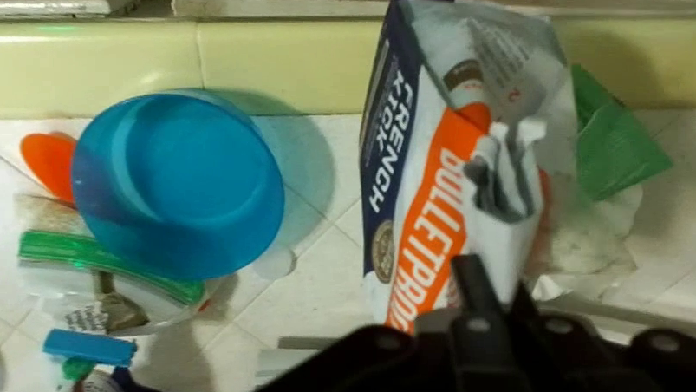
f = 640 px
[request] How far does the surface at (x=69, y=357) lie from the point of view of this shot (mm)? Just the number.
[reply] 377
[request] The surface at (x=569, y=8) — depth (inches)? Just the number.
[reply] 15.5
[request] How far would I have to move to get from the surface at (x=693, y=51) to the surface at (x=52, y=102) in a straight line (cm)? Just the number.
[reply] 38.9
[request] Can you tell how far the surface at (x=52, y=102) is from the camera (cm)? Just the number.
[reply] 38.9
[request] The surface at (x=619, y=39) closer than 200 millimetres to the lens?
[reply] no
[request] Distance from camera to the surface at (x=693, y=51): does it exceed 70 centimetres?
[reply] no
